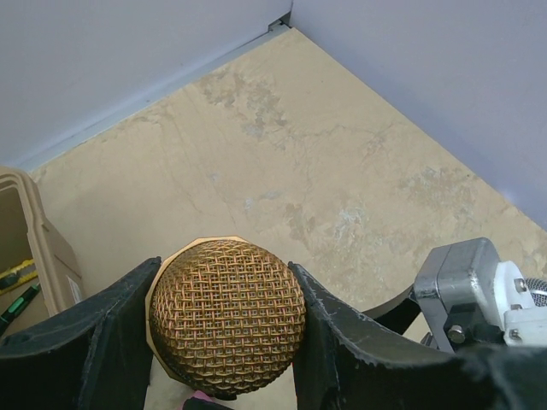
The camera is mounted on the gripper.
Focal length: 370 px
what depth is point (x=361, y=209) at
I need it in mm. Just the number.
563
300 millimetres: is point (x=514, y=80) farther than that from the camera? Answer yes or no.
yes
Report the depth value at point (x=157, y=253). I need it in mm. Just the number.
496
How far is point (x=105, y=84) from me, looking through this camera in mm? Just the number.
560
How far back from the lens is point (x=320, y=41) in mm? Just the number.
742
What distance separates point (x=241, y=387) from the camera in mm? Just the number.
104
please estimate depth for point (x=375, y=275)
I need it in mm. Just the number.
519
